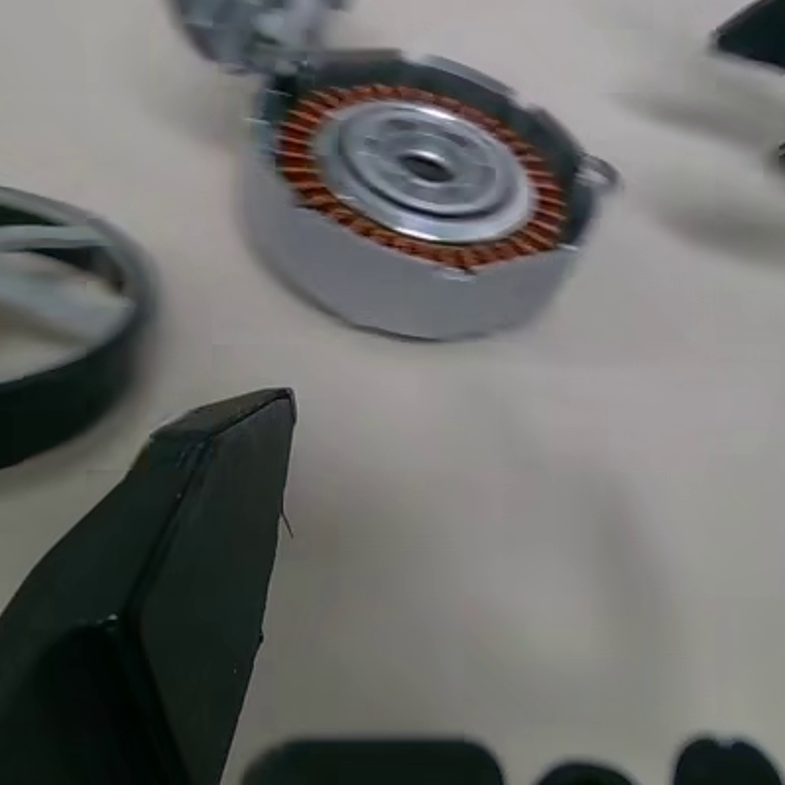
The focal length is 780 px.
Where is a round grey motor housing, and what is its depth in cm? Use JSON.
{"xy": [422, 203], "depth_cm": 17.2}
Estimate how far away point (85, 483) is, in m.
0.128
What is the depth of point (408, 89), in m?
0.201
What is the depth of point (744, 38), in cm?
25.2
